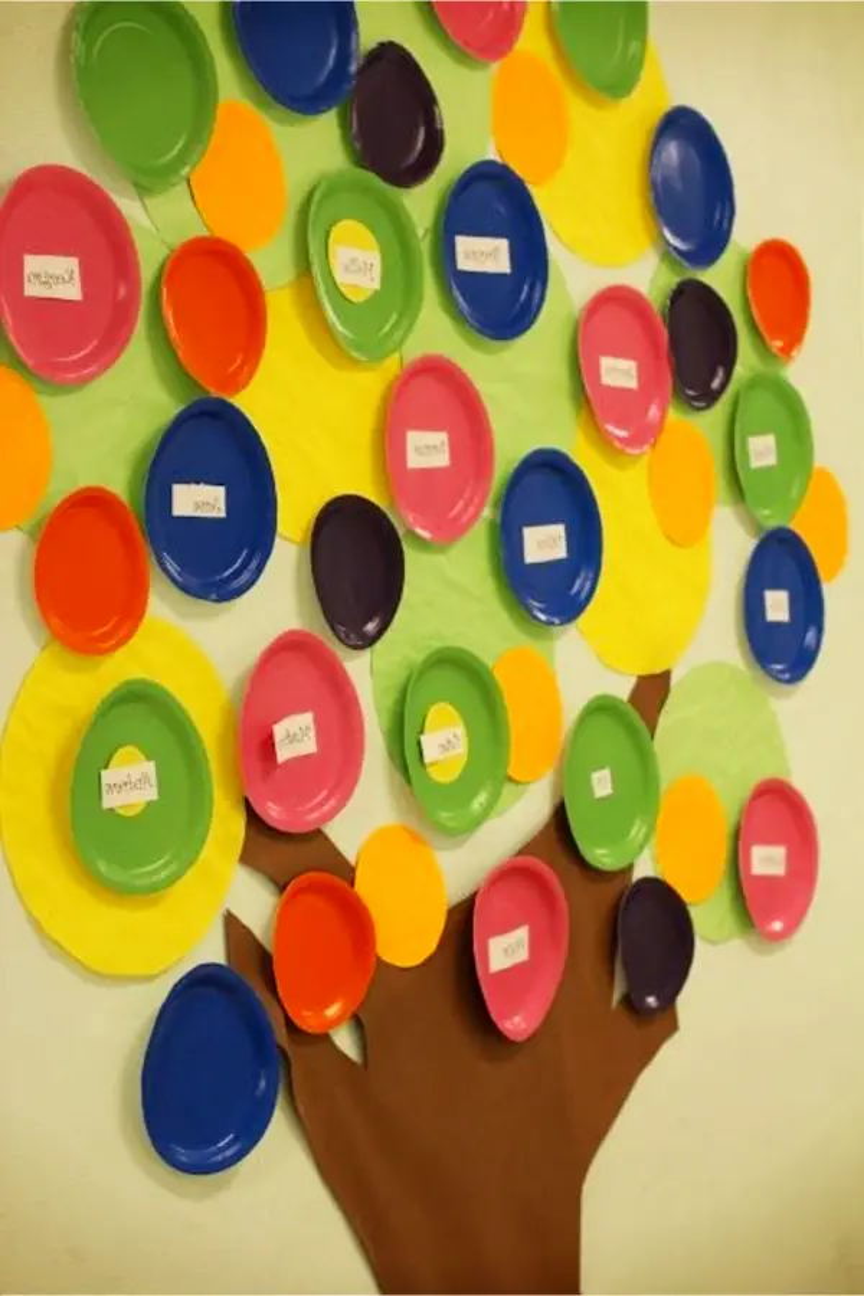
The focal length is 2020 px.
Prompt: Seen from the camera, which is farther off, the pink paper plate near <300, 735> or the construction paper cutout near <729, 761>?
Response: Farther: the construction paper cutout

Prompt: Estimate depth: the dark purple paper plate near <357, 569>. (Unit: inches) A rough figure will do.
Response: The dark purple paper plate near <357, 569> sits about 90 in away.

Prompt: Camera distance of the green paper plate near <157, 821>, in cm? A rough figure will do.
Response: Around 212 cm.

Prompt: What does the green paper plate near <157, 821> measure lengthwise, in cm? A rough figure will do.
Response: 22 cm.

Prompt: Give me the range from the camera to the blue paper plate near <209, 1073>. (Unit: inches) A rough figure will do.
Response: Somewhere near 84 in.

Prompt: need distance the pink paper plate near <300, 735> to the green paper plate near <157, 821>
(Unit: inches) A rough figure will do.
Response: It's about 8 in.

